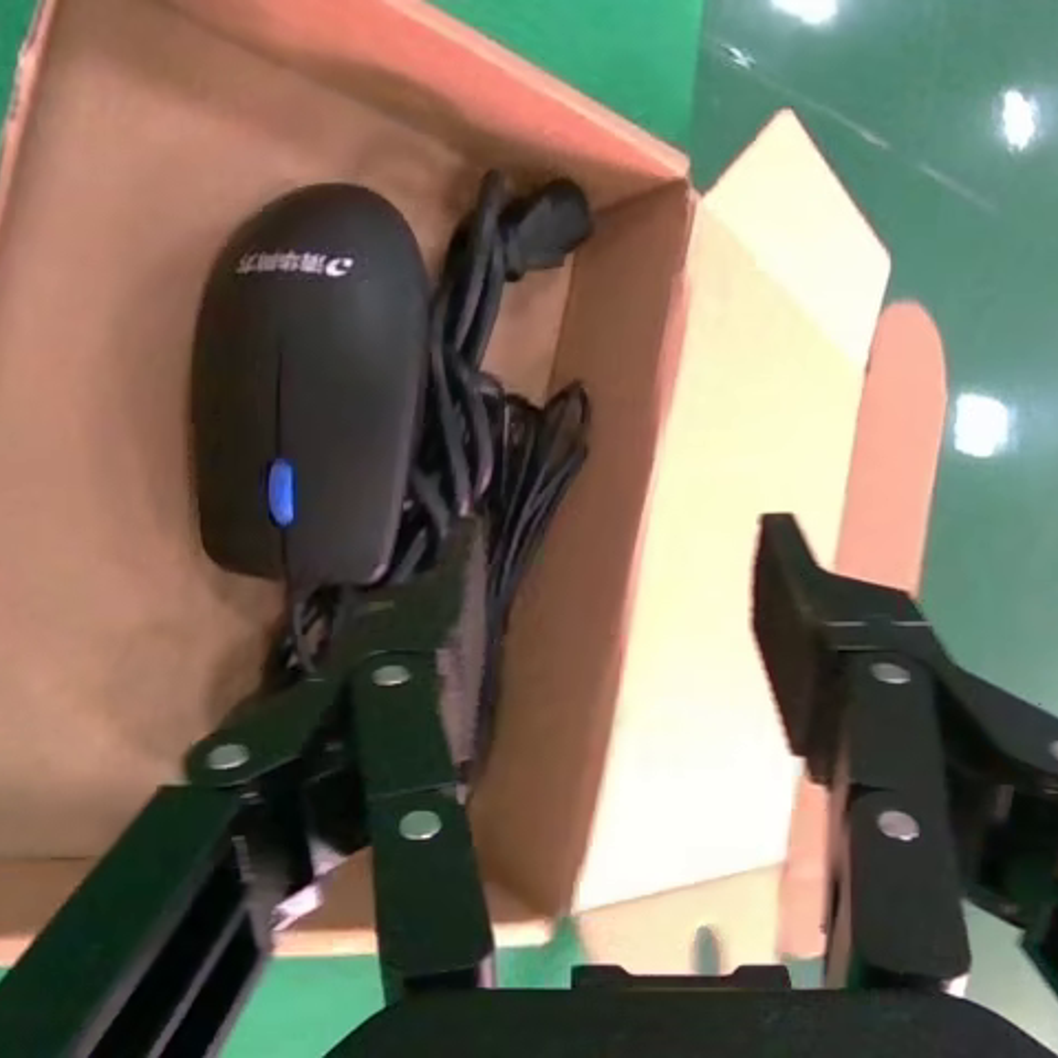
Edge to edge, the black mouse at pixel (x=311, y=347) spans 5 cm.
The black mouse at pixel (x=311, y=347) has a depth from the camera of 20 cm.
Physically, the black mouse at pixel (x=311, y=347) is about 9 cm in length.
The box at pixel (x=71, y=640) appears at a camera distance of 20 cm.
